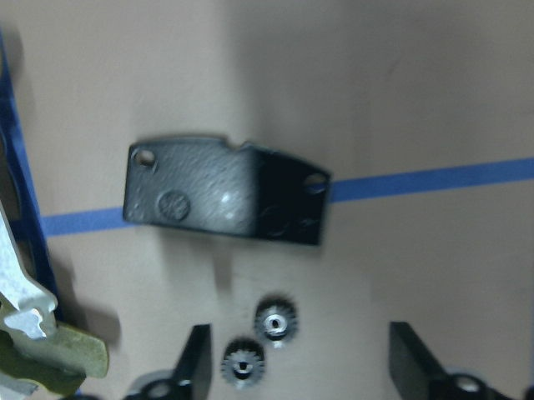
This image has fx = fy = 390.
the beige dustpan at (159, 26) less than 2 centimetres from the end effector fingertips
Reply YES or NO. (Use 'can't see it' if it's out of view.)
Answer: can't see it
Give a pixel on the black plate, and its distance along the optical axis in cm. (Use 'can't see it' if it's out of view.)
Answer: (226, 190), 16.7 centimetres
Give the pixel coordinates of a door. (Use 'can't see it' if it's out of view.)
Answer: can't see it
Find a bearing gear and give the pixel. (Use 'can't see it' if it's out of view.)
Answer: (274, 318)
